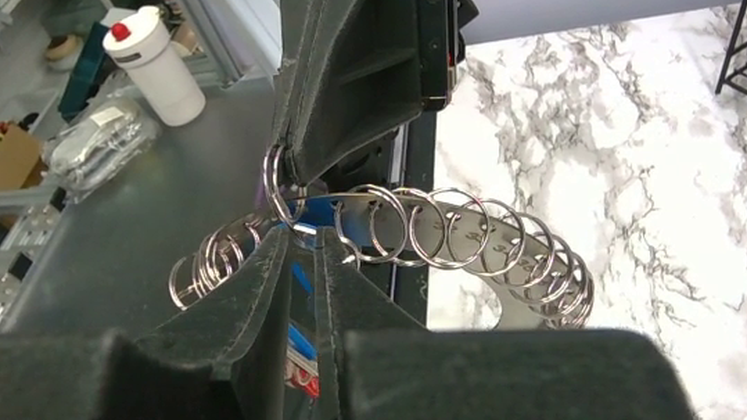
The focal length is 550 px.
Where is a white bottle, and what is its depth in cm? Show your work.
Location: (162, 65)
Edges: (125, 17), (182, 125)
Span in the image = √((182 − 125)² + (125 − 17)²) = 122 px
Actual span ≈ 17.6 cm
Distance = focal length × actual span ÷ span in the image = 550 × 17.6 ÷ 122 = 79.3 cm
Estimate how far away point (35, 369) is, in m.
0.033
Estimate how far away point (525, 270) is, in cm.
15.5
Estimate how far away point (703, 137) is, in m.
0.546
